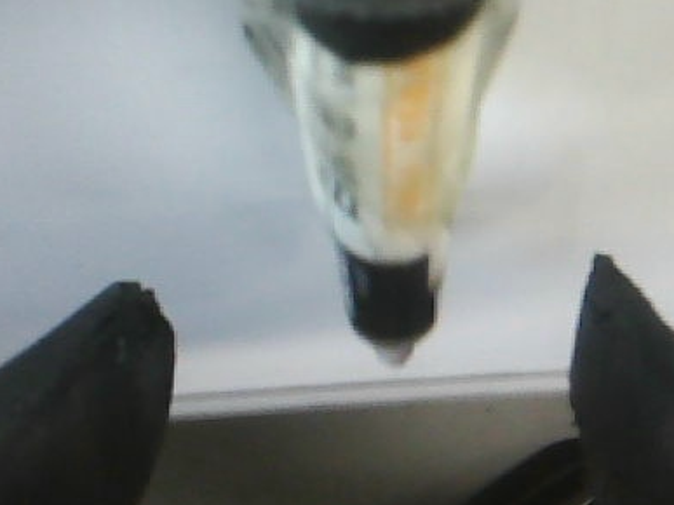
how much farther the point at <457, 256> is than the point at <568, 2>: 7.1 centimetres
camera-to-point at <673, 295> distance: 19.5 centimetres
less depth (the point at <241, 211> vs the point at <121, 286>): The point at <121, 286>
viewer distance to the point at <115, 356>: 10.5 centimetres
